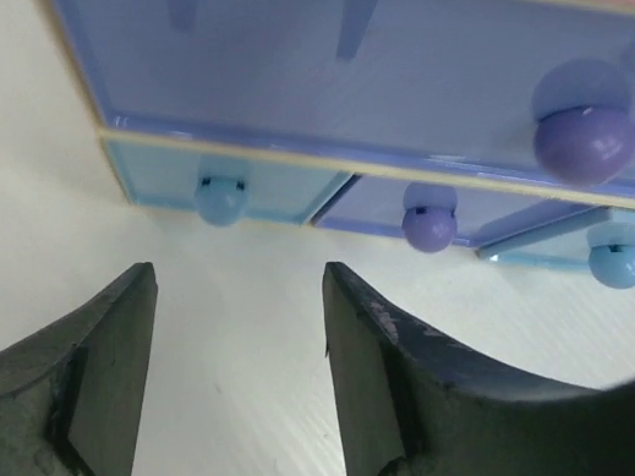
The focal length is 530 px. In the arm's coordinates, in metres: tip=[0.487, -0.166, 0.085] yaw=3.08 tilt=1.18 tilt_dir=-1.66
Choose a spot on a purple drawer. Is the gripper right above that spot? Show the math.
Purple drawer: at (494, 215)
Spot straight below the gripper: (231, 301)
Error right in the picture ≈ 0.090 m
Error up in the picture ≈ 0.023 m
Picture right, in the arm's axes = (cos(yaw), sin(yaw)) = (cos(3.08), sin(3.08)) = (-0.998, 0.062)
Picture up, in the arm's axes = (-sin(yaw), cos(yaw)) = (-0.062, -0.998)
Move = error right × picture right + error up × picture up = 0.090 × (-0.998, 0.062) + 0.023 × (-0.062, -0.998) = (-0.091, -0.017) m
New position = tip + move = (0.487, -0.166) + (-0.091, -0.017) = (0.396, -0.183) m
Length of the move = √((-0.091)² + (-0.017)²) = 0.093 m
Lined up (within 0.02 m)? 0.093 ≥ 0.02, so no
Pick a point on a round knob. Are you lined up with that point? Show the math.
Round knob: at (585, 140)
Spot straight below the gripper: (231, 301)
Error right in the picture ≈ 0.070 m
Error up in the picture ≈ 0.017 m
Picture right, in the arm's axes = (cos(yaw), sin(yaw)) = (cos(3.08), sin(3.08)) = (-0.998, 0.062)
Picture up, in the arm's axes = (-sin(yaw), cos(yaw)) = (-0.062, -0.998)
Move = error right × picture right + error up × picture up = 0.070 × (-0.998, 0.062) + 0.017 × (-0.062, -0.998) = (-0.071, -0.013) m
New position = tip + move = (0.487, -0.166) + (-0.071, -0.013) = (0.416, -0.179) m
Length of the move = √((-0.071)² + (-0.013)²) = 0.072 m
Lined up (within 0.02 m)? 0.072 ≥ 0.02, so no
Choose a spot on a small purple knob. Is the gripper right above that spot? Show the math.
Small purple knob: at (430, 222)
Spot straight below the gripper: (231, 301)
Error right in the picture ≈ 0.068 m
Error up in the picture ≈ 0.021 m
Picture right, in the arm's axes = (cos(yaw), sin(yaw)) = (cos(3.08), sin(3.08)) = (-0.998, 0.062)
Picture up, in the arm's axes = (-sin(yaw), cos(yaw)) = (-0.062, -0.998)
Move = error right × picture right + error up × picture up = 0.068 × (-0.998, 0.062) + 0.021 × (-0.062, -0.998) = (-0.069, -0.017) m
New position = tip + move = (0.487, -0.166) + (-0.069, -0.017) = (0.418, -0.183) m
Length of the move = √((-0.069)² + (-0.017)²) = 0.071 m
Lined up (within 0.02 m)? 0.071 ≥ 0.02, so no
